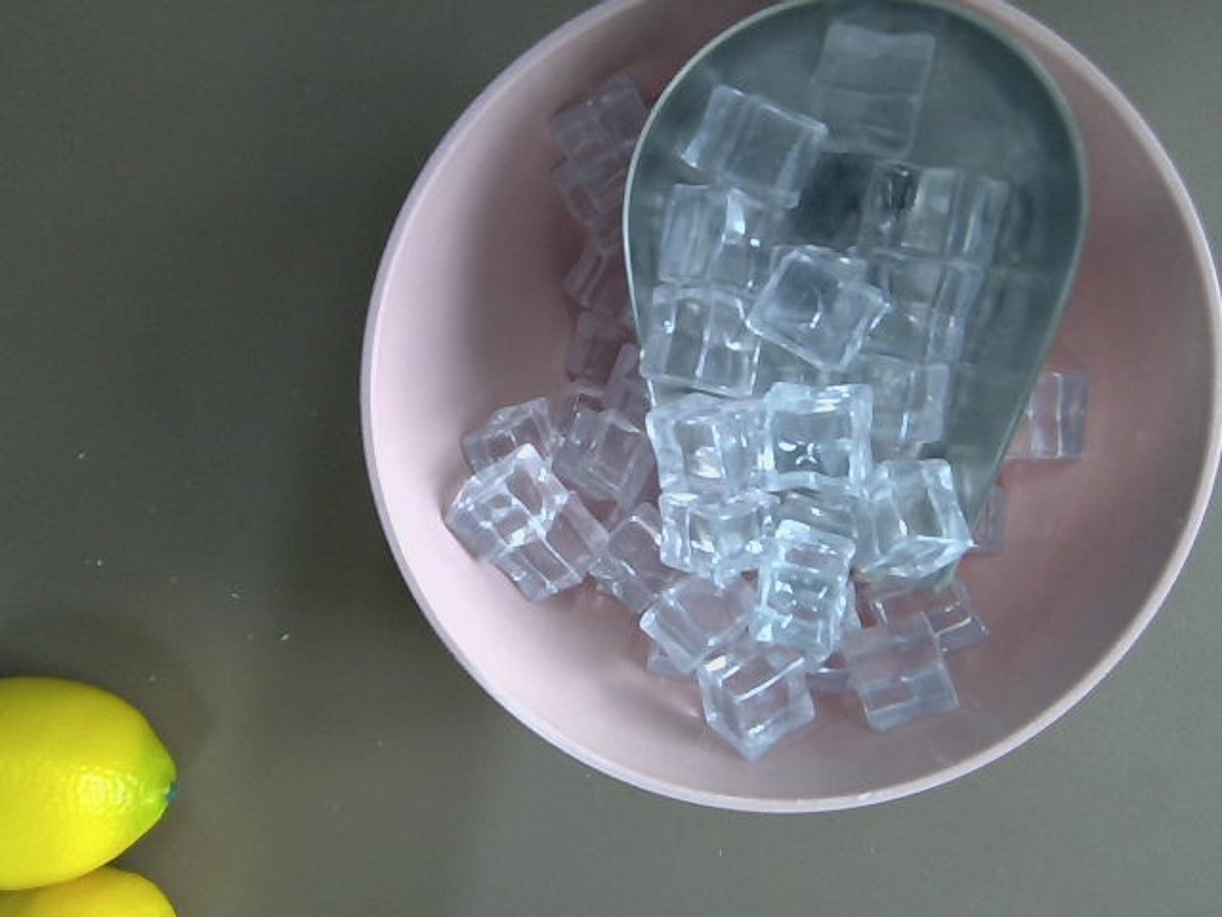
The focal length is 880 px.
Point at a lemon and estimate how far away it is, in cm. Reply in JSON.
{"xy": [67, 772], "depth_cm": 28.5}
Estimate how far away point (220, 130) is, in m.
0.304
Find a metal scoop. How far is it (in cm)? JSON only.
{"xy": [1032, 153], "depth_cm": 19.0}
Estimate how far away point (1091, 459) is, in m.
0.247
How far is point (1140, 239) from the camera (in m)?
0.215
